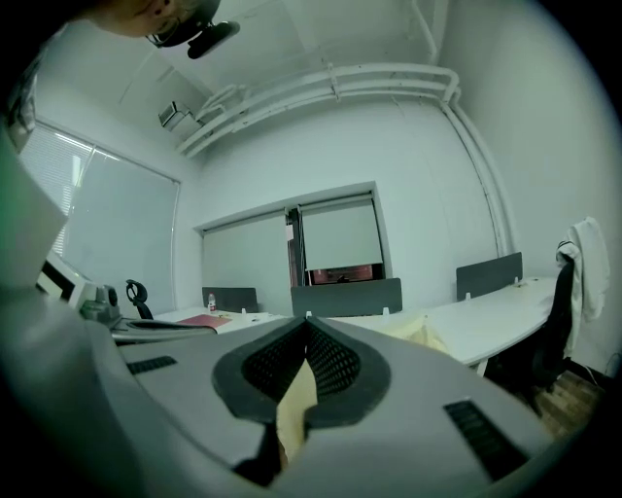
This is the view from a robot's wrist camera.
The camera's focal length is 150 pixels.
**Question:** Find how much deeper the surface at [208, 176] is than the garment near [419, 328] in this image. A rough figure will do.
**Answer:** 1.5m

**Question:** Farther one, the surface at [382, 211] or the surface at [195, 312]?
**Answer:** The surface at [195, 312]

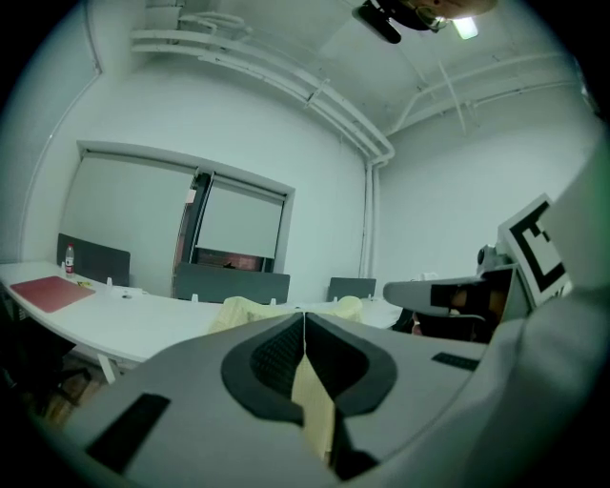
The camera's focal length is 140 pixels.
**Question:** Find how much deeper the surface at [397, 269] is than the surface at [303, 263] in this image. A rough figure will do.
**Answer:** 0.3m

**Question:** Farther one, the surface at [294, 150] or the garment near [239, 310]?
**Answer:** The surface at [294, 150]

